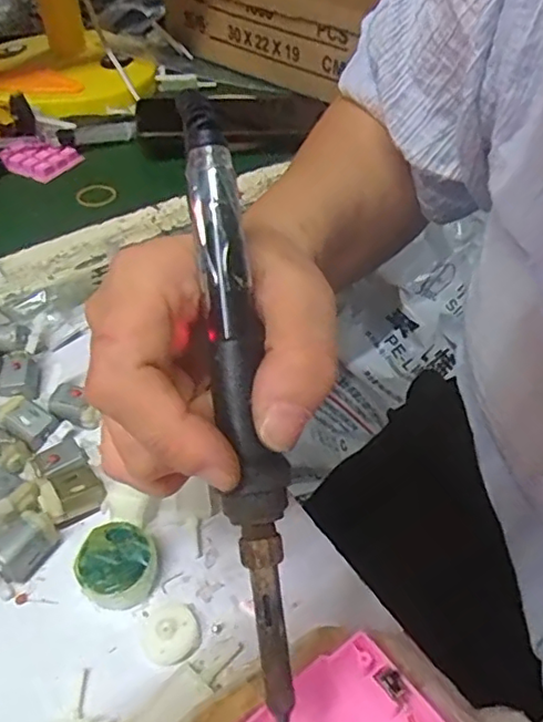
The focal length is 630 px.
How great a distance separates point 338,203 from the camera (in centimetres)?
29.8

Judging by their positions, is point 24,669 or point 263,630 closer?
point 263,630

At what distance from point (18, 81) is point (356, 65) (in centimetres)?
37.0

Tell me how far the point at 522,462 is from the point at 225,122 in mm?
450

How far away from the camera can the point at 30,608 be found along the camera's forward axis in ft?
0.87

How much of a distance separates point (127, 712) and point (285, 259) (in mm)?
176

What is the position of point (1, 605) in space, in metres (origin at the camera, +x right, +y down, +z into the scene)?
(-0.114, 0.103, 0.266)

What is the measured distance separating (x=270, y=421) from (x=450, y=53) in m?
0.20

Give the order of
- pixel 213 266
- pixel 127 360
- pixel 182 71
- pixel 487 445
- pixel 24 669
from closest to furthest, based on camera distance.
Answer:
pixel 127 360, pixel 213 266, pixel 24 669, pixel 487 445, pixel 182 71

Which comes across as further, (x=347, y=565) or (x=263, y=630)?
(x=347, y=565)

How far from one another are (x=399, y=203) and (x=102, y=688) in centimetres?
27.9

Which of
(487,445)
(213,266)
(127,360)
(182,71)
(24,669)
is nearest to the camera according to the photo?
(127,360)

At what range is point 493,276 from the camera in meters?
0.26

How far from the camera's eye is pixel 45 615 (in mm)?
264

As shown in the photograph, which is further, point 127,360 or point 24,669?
point 24,669

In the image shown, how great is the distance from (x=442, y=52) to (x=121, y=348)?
0.702 ft

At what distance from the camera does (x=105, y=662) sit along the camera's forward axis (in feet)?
0.82

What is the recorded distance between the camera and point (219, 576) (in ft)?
0.91

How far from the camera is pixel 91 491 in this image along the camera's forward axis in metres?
0.29

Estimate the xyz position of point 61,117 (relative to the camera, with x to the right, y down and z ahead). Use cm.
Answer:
(-18.6, -21.5, 55.6)

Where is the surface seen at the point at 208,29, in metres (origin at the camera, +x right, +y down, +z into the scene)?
(-0.065, -0.342, 0.650)

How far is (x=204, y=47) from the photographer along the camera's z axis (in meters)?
0.66

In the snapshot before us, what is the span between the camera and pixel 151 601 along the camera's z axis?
0.880 feet
